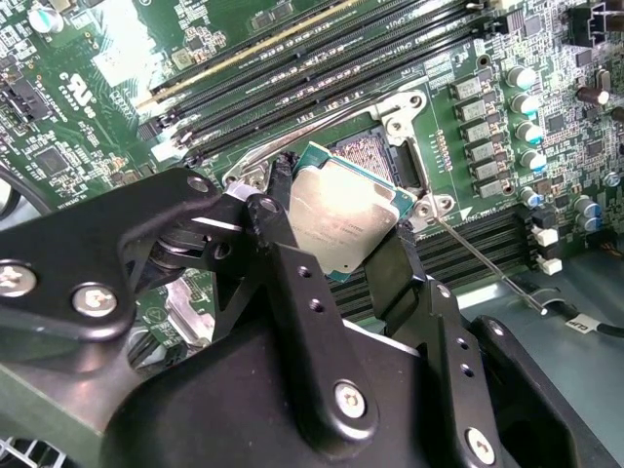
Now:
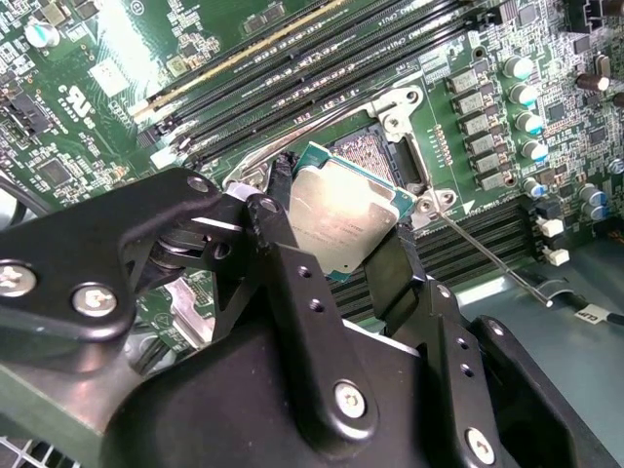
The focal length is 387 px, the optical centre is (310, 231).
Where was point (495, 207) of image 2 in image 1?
[492, 214]
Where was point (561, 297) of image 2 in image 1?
[552, 306]
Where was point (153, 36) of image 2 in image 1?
[159, 28]
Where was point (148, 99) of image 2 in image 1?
[152, 91]
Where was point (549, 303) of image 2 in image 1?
[544, 311]
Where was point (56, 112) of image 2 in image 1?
[56, 99]
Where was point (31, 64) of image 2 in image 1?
[33, 50]
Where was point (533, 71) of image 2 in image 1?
[536, 82]
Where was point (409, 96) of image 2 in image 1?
[412, 100]
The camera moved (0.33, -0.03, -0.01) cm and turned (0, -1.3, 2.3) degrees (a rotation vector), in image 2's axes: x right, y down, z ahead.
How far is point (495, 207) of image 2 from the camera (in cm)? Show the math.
In image 1: (492, 214)
Lens distortion: small
Without the rotation = (492, 214) rotated by (0, 1.3, -2.3) degrees = (502, 206)
Parallax in x = 502 - 495 = 7 px, too small to triangulate
Depth by eye ≈ 20.1 cm
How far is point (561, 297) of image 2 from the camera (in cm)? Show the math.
In image 1: (552, 306)
Lens distortion: small
Without the rotation = (552, 306) rotated by (0, 1.3, -2.3) degrees = (567, 297)
Parallax in x = 567 - 561 = 6 px, too small to triangulate
Depth by eye ≈ 20.1 cm
